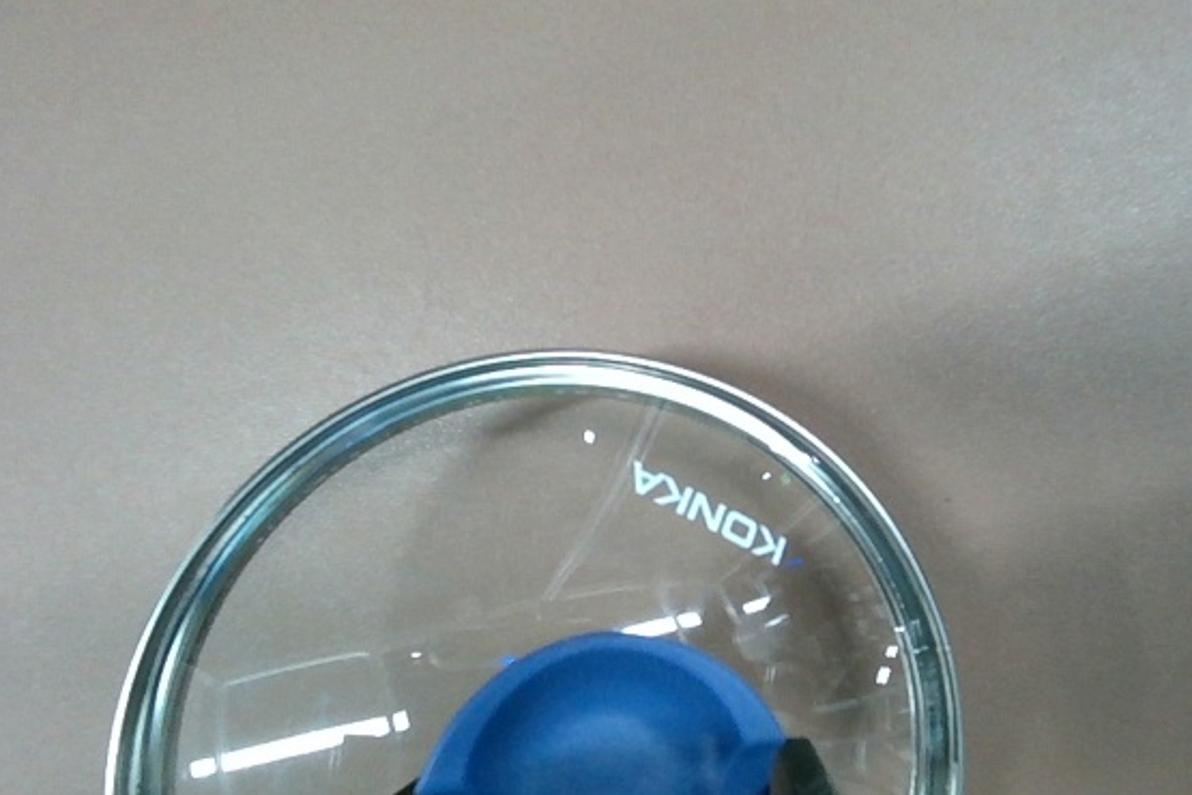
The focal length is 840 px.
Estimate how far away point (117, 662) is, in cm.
22.9
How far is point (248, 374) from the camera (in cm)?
21.8
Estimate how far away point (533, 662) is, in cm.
12.9
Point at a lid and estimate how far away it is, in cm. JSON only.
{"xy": [499, 508], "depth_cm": 20.3}
